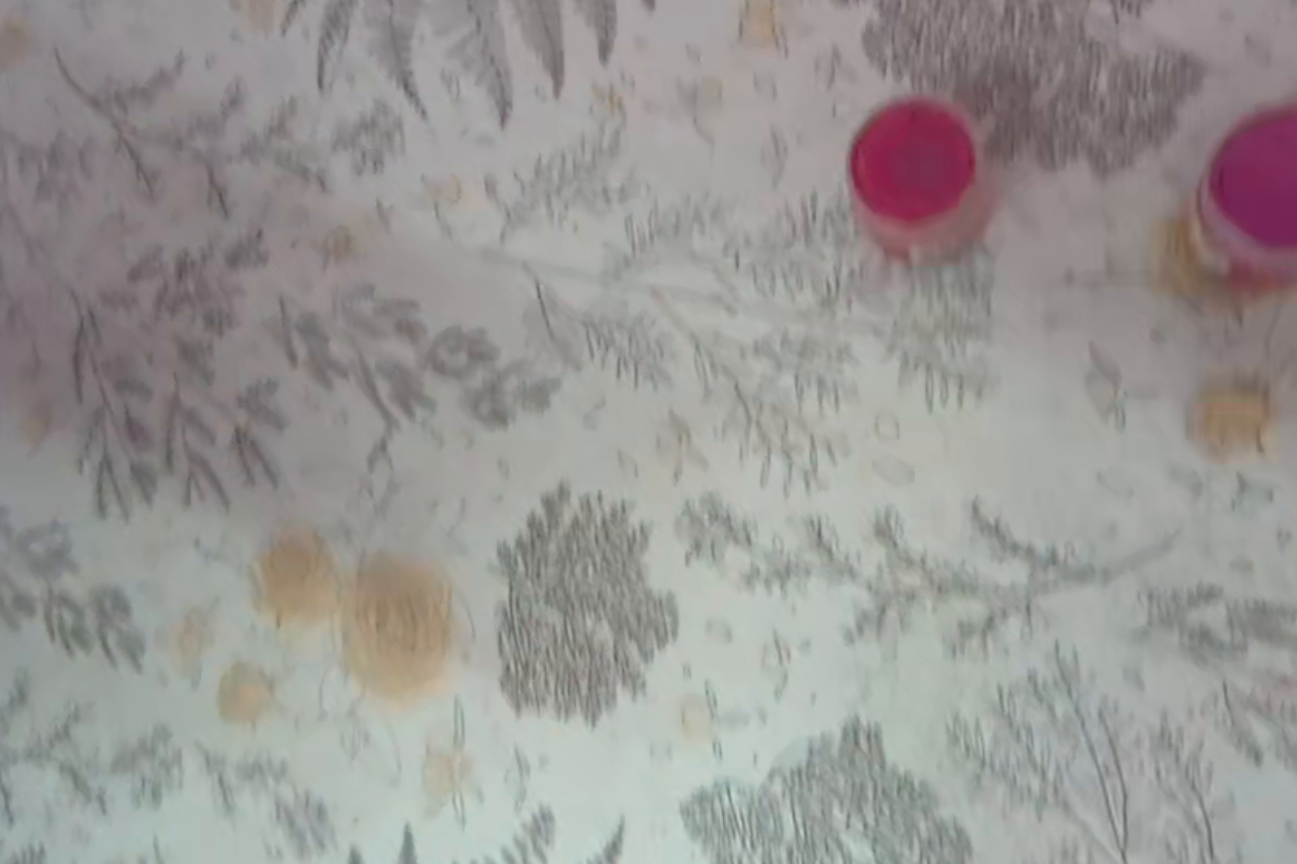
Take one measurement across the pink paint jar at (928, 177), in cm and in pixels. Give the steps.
Physical span ≈ 3.2 cm
Opposite edges: (853, 196), (981, 164)
Span in pixels = √((981 − 853)² + (196 − 164)²) = 132 px
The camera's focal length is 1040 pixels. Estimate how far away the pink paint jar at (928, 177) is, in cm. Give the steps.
Distance = focal length × physical span / span in pixels = 1040 × 3.2 / 132 = 25.2 cm
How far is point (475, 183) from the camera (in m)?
0.312
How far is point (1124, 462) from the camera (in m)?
0.264
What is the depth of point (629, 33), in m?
0.307
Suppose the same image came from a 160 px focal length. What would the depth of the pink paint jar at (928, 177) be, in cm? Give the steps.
Distance = focal length × physical span / span in pixels = 160 × 3.2 / 132 = 3.9 cm
